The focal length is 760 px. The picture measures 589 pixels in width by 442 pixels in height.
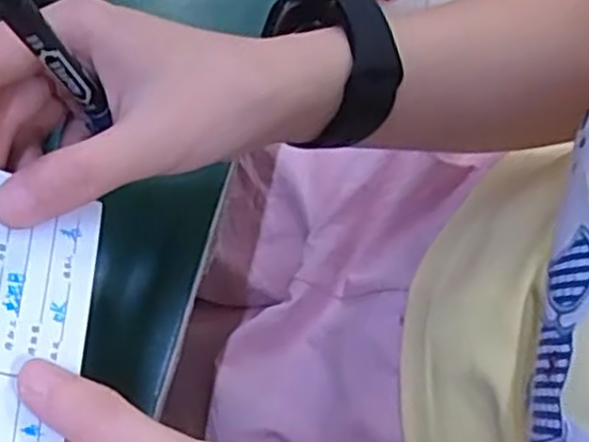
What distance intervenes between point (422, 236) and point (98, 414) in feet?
0.99

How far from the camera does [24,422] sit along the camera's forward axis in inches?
8.58

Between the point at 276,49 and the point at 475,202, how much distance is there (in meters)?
0.20

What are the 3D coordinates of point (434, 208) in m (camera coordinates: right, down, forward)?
(0.081, -0.006, 0.481)

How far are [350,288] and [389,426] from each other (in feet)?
0.29

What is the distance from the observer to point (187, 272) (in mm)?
357

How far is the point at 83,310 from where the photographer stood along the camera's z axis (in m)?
0.24

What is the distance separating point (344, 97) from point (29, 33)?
0.14 m

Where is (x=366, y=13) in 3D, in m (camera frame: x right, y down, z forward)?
(0.026, -0.080, 0.311)

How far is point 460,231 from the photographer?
17.42 inches

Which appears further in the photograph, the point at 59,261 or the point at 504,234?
the point at 504,234

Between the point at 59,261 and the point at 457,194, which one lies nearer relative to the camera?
the point at 59,261

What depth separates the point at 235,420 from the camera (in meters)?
0.44

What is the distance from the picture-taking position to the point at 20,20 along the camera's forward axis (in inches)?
7.98

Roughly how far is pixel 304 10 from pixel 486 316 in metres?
0.18

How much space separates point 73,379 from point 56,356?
0.01 m

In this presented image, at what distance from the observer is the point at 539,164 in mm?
458

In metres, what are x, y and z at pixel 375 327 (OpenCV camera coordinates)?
(0.044, 0.061, 0.444)

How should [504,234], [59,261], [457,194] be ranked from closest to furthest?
[59,261] < [504,234] < [457,194]

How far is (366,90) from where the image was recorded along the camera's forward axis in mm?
315

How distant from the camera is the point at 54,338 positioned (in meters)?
0.23

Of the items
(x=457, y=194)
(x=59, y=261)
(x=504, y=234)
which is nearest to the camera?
(x=59, y=261)
